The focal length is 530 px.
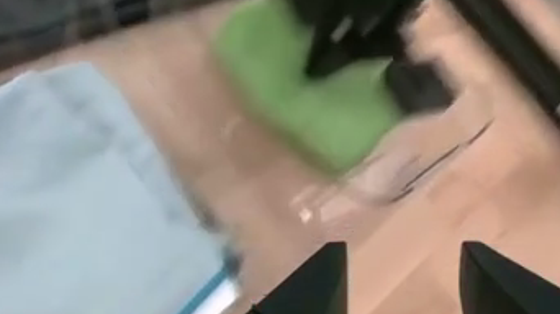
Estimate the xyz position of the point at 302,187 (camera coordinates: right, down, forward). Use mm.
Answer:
(20, 25, 439)

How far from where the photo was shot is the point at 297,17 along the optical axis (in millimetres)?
330

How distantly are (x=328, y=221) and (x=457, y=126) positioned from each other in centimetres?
19.8

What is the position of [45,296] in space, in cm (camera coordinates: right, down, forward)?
(-12.2, 7.4, 29.6)

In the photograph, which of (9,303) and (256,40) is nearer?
(9,303)

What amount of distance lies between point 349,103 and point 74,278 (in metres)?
0.255

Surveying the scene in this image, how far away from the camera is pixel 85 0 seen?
0.435m

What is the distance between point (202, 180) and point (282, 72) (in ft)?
0.363

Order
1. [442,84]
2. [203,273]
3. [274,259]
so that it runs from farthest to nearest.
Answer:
1. [274,259]
2. [442,84]
3. [203,273]

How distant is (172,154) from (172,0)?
0.141 metres

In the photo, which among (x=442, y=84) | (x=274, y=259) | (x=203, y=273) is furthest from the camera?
(x=274, y=259)

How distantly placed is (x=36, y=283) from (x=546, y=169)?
49.5 centimetres

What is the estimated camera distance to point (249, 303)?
14.98 inches

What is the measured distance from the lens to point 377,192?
18.19 inches

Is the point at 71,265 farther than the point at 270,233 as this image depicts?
No

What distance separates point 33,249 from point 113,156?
68 mm

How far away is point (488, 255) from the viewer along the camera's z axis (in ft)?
0.305

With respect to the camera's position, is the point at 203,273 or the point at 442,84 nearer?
the point at 203,273

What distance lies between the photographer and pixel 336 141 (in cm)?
43.8

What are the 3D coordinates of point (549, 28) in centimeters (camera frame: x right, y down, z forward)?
(36.6, -17.6, 68.1)

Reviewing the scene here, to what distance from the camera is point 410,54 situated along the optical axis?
351 mm

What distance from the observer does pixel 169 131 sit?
424 mm

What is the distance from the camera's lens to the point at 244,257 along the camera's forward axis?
1.296 feet
